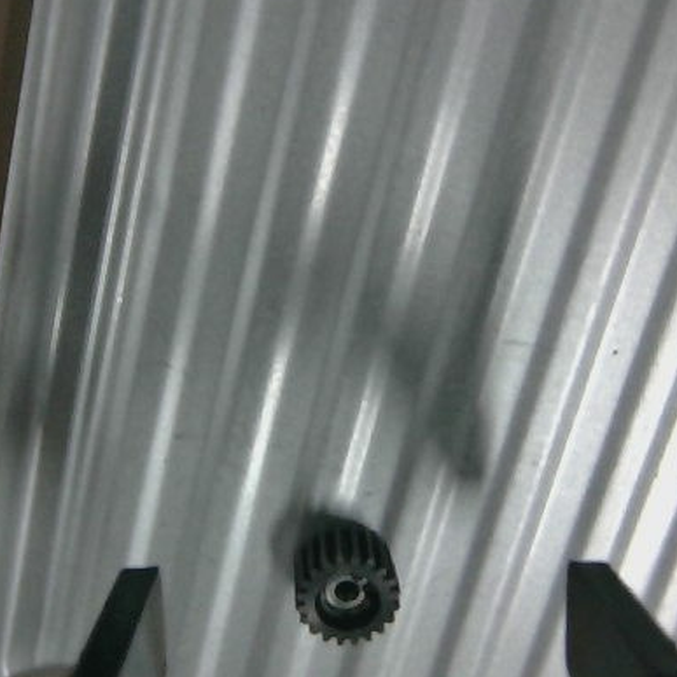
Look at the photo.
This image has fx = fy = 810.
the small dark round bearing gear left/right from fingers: Left: 0.1 inches
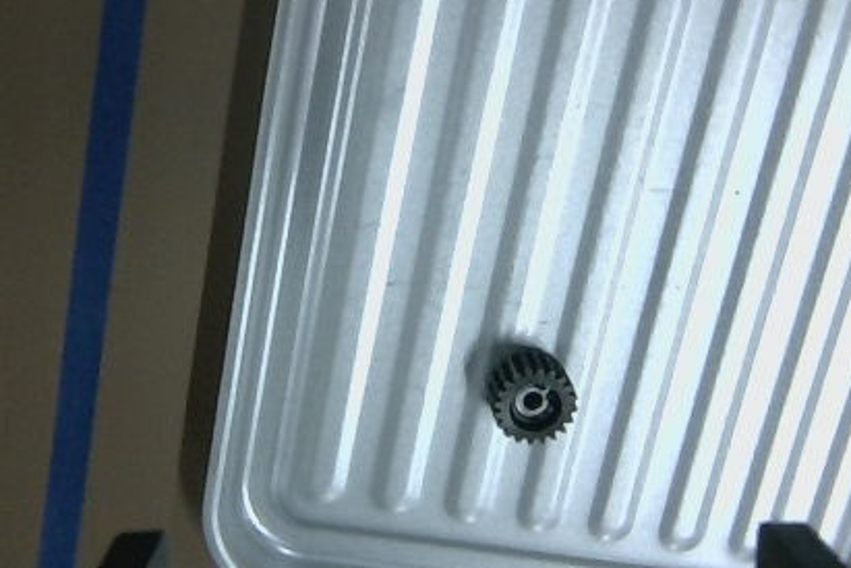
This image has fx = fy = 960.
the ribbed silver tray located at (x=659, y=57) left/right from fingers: Right: 2.1 inches
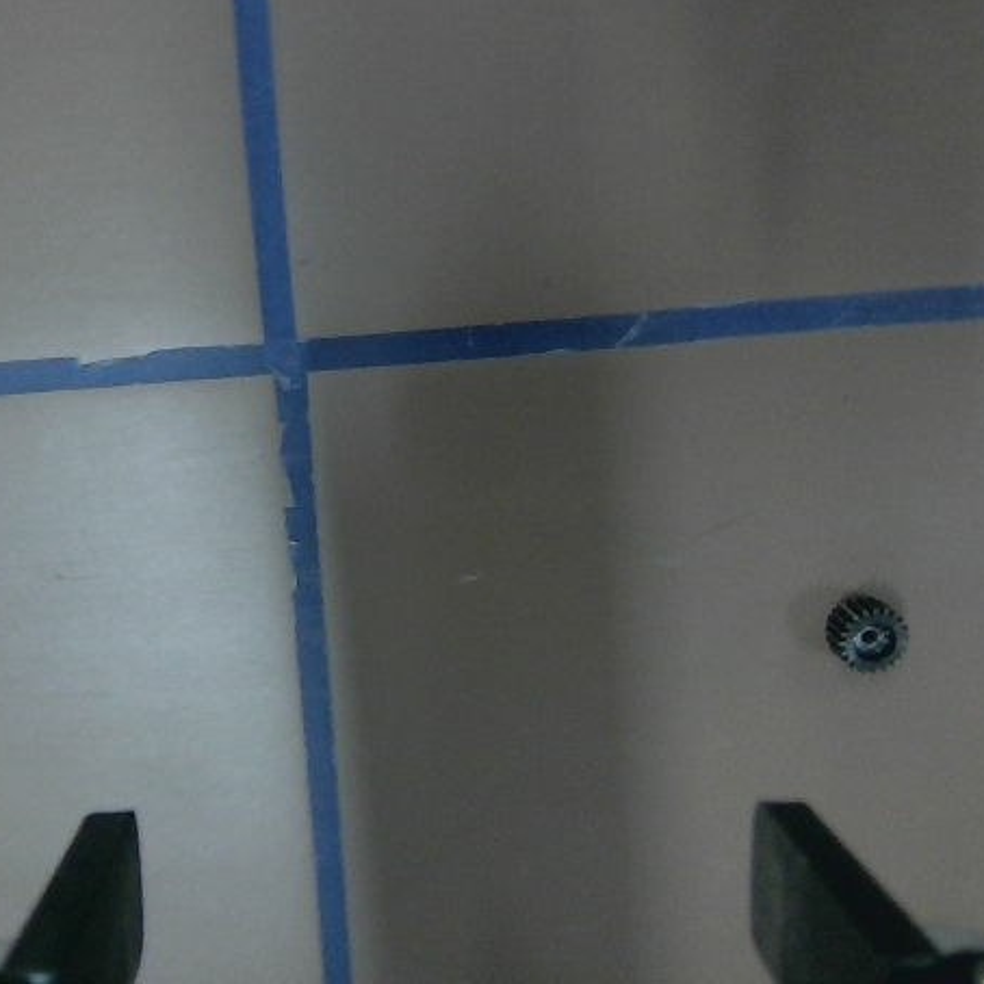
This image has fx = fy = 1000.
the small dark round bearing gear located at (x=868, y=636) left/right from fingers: Right: 5.7 inches
